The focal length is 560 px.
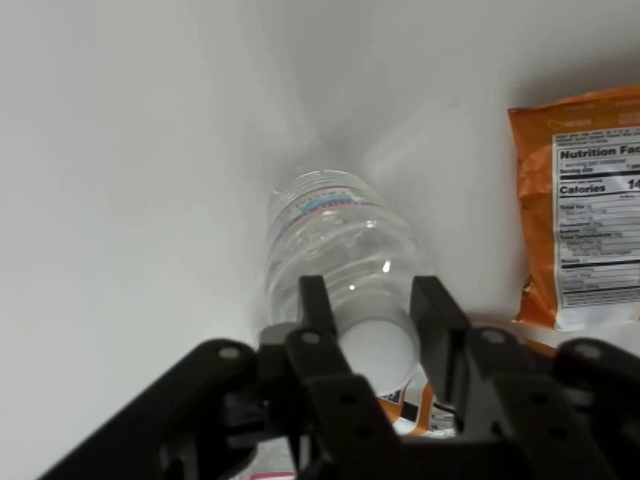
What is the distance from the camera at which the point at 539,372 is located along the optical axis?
11.1 cm

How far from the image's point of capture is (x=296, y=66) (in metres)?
0.332

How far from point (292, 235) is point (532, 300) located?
8.33 inches

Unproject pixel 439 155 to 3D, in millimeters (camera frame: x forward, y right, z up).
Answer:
(350, 72, 52)

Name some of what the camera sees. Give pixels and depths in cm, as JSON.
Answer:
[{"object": "white cap", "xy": [378, 353], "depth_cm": 15.8}]

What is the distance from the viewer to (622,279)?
346 millimetres

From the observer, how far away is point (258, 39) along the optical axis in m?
0.327

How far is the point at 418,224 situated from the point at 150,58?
19.3 cm

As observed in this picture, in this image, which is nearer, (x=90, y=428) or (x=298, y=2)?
(x=298, y=2)

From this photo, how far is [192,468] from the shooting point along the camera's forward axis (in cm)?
10.0

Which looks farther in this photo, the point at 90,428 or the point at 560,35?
the point at 90,428

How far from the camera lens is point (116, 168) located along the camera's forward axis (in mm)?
338

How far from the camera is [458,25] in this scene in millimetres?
334

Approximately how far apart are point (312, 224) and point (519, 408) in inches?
4.64

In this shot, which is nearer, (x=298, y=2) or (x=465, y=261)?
(x=298, y=2)

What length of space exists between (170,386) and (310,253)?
9.5 cm

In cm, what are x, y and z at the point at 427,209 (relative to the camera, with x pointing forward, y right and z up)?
(35.7, 6.7, 1.9)

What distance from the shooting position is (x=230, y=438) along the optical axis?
0.383 ft
